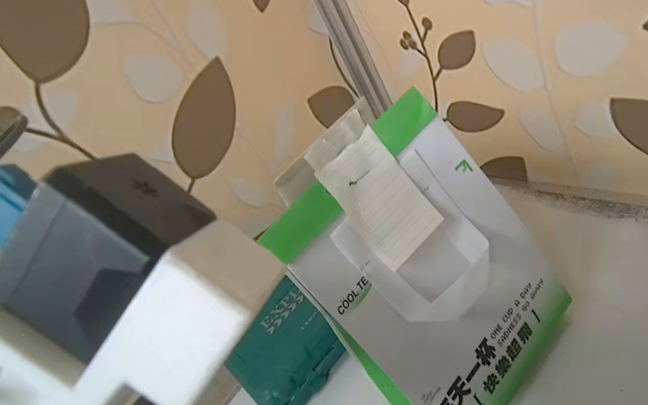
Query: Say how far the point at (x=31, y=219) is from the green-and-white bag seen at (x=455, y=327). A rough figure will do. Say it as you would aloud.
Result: thirty-eight centimetres
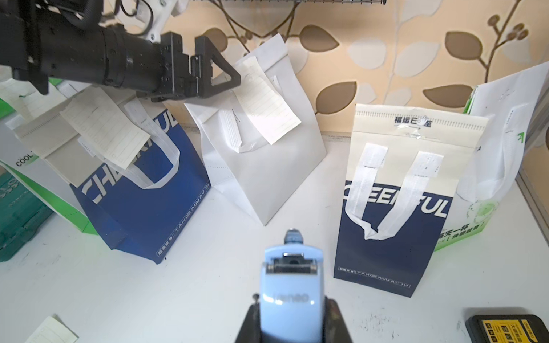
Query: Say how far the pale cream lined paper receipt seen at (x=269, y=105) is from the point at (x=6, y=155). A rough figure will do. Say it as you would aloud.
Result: forty-one centimetres
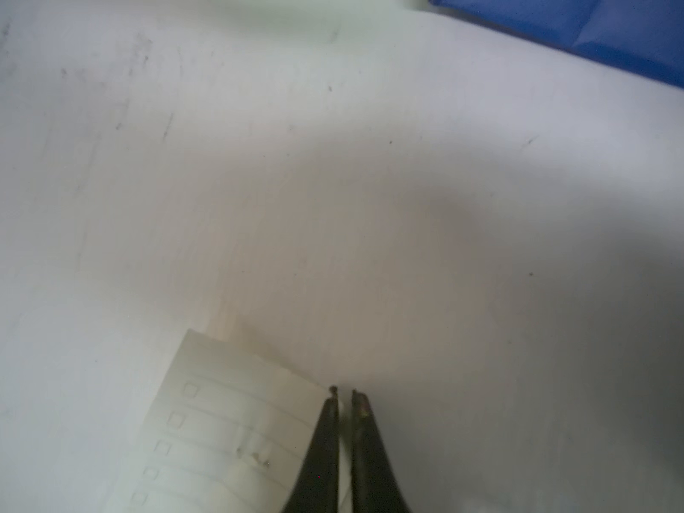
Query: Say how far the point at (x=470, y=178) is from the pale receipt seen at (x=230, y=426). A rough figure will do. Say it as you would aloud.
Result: eleven centimetres
